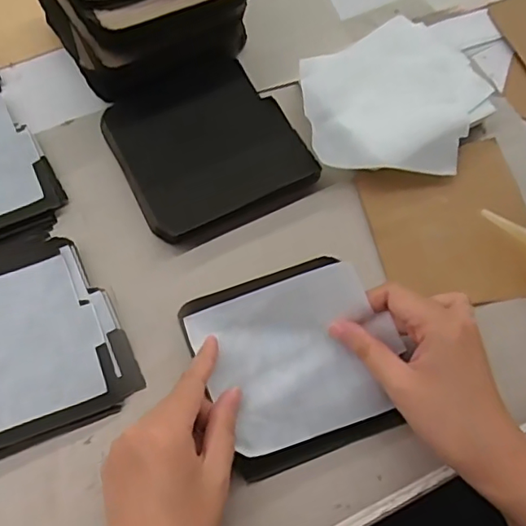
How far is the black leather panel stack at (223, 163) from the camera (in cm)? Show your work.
Opposite edges: (126, 181), (282, 110)
Real size ~ 14.1 cm
Size in pixels = sqrt((282 - 126)**2 + (181 - 110)**2) = 171 px
Focal length ~ 550 px
Distance = focal length * real size / size in pixels = 550 * 14.1 / 171 = 45.4 cm
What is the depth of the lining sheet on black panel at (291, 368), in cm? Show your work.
Opposite edges: (207, 392), (392, 320)
Real size ~ 13.5 cm
Size in pixels = sqrt((392 - 207)**2 + (392 - 320)**2) = 199 px
Distance = focal length * real size / size in pixels = 550 * 13.5 / 199 = 37.3 cm
